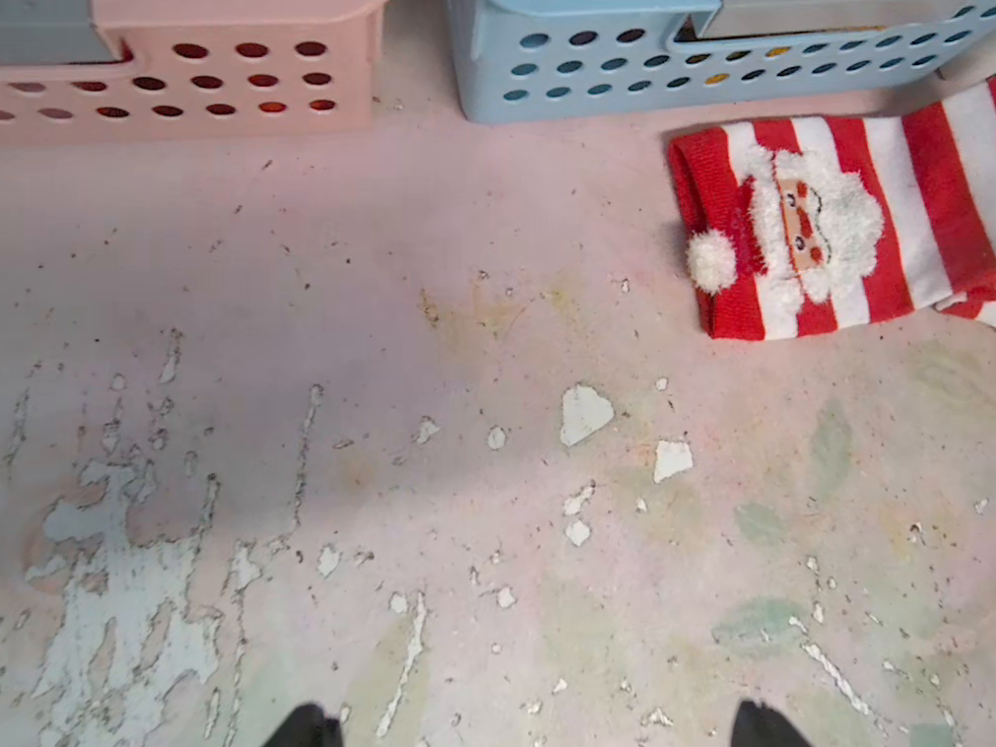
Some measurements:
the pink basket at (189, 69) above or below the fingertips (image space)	above
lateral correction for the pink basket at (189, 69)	left
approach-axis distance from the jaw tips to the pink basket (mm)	124
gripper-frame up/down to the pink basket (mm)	67 up
